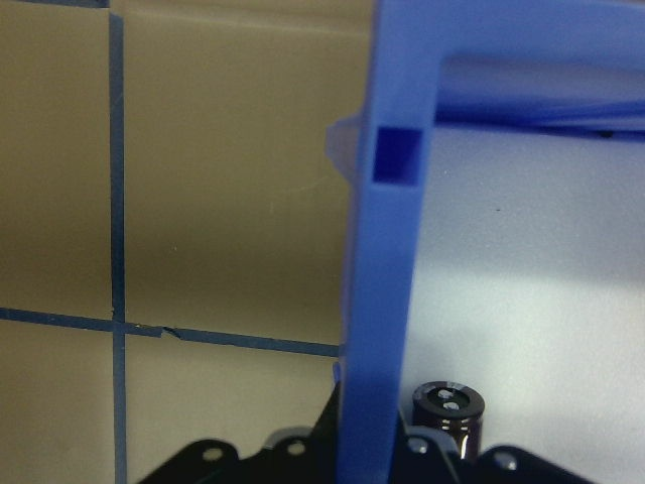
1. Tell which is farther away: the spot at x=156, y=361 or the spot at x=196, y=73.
The spot at x=156, y=361 is the farther one.
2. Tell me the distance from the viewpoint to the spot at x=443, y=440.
The spot at x=443, y=440 sits about 12.2 centimetres away.
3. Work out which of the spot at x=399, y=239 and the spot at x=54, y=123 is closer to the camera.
The spot at x=399, y=239 is in front.
